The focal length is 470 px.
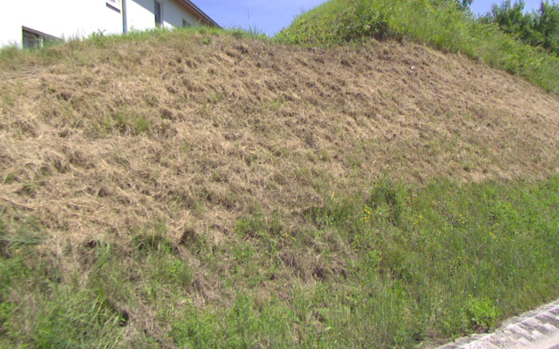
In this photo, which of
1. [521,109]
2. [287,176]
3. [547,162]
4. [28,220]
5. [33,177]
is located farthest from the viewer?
[521,109]

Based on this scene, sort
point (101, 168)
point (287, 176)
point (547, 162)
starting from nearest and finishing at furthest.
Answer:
point (101, 168) < point (287, 176) < point (547, 162)

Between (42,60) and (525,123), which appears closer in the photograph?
(42,60)

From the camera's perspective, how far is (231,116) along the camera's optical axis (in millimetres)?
5343

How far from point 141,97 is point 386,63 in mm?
5415

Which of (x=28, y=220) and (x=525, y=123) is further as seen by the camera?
(x=525, y=123)

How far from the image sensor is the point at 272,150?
513 centimetres

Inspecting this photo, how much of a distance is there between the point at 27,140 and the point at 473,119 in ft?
24.7

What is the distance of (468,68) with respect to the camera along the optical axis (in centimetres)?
1162

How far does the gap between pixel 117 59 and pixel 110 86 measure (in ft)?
2.38

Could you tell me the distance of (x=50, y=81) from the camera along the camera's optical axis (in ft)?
14.9

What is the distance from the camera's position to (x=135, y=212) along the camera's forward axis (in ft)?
12.1

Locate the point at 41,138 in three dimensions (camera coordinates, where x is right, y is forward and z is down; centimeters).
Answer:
(-199, 387, -29)

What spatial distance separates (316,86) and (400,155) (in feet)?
5.18

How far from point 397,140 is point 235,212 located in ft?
10.7

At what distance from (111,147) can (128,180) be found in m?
0.39

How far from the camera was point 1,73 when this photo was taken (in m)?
4.54

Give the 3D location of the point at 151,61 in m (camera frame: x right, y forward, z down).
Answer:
(-1.57, 5.70, -1.33)

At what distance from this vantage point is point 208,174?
4507 millimetres

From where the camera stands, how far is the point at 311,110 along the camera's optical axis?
625cm

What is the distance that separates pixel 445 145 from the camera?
7.24 metres

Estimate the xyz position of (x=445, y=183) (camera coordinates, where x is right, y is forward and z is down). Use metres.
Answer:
(2.14, 6.15, 0.11)

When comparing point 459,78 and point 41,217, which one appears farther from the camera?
point 459,78
